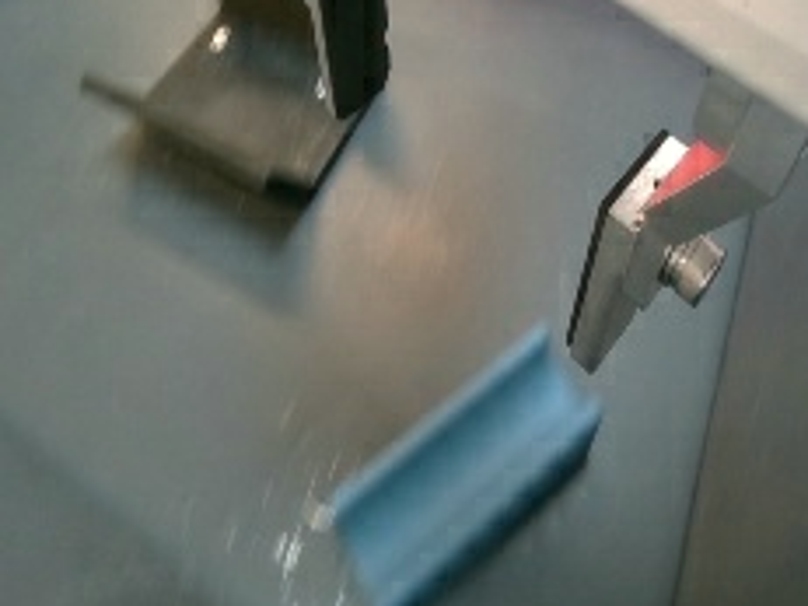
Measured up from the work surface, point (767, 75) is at 171 millimetres.
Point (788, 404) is 30 millimetres above the work surface.
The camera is 214 millimetres above the work surface.
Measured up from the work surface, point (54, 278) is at 0 millimetres.
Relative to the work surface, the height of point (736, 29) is 173 millimetres.
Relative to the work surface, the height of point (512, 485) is 21 millimetres.
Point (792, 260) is 24 millimetres above the work surface.
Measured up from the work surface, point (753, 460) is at 23 millimetres.
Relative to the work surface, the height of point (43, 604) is 33 millimetres.
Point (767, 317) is 20 millimetres above the work surface.
